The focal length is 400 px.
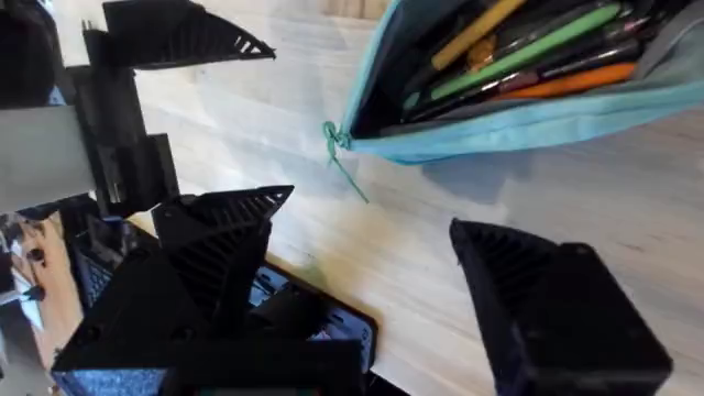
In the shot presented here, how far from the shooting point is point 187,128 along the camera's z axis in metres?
0.522

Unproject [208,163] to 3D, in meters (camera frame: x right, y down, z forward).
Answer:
(-0.191, -0.038, 0.518)

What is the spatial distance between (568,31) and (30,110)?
12.59 inches

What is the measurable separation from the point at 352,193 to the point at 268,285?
0.607ft

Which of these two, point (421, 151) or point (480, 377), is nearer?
point (421, 151)

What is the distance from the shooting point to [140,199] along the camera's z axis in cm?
29.2

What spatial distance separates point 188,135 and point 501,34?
1.347ft

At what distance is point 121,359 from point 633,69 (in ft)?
0.878

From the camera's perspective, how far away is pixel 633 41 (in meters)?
0.223

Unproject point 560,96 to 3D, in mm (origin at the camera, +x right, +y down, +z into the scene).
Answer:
(126, -60, 250)

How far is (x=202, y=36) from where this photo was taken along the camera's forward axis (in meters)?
0.271

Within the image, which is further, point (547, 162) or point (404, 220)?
point (404, 220)

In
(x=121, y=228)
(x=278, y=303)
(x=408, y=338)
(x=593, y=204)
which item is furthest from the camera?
(x=121, y=228)

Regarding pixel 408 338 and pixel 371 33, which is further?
pixel 408 338

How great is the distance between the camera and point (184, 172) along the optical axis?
55.8 cm

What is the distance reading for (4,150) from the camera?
8.87 inches

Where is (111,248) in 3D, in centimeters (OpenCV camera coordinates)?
(-47.2, 10.7, 77.6)

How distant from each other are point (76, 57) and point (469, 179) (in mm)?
655

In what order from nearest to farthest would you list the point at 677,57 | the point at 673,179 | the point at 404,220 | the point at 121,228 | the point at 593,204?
1. the point at 677,57
2. the point at 673,179
3. the point at 593,204
4. the point at 404,220
5. the point at 121,228

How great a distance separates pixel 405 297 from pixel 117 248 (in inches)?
24.32

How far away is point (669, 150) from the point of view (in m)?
0.241

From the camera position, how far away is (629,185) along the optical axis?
10.17 inches

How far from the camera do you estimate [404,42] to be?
0.896ft
